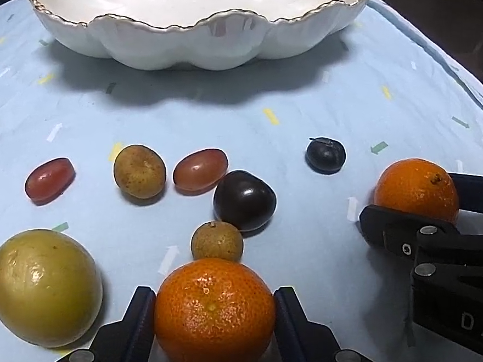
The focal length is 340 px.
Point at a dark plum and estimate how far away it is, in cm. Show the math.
Pixel: (244, 201)
Edges: (216, 186), (270, 218)
Span in pixels = sqrt((270 - 216)^2 + (218 - 186)^2) = 63 px
Physical span: about 2.8 cm
Depth = focal length * physical span / span in pixels = 340 * 2.8 / 63 = 15.1 cm
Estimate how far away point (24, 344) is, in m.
0.127
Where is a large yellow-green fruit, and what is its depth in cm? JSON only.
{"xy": [45, 287], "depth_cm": 10.5}
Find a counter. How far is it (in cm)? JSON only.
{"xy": [273, 100], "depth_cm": 21.1}
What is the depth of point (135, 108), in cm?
20.7
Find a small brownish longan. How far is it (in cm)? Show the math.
Pixel: (217, 241)
Edges: (191, 240), (243, 241)
Span in pixels = sqrt((243 - 191)^2 + (241 - 240)^2) = 52 px
Physical span: about 2.2 cm
Depth = focal length * physical span / span in pixels = 340 * 2.2 / 52 = 14.4 cm
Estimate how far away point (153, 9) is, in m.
0.275
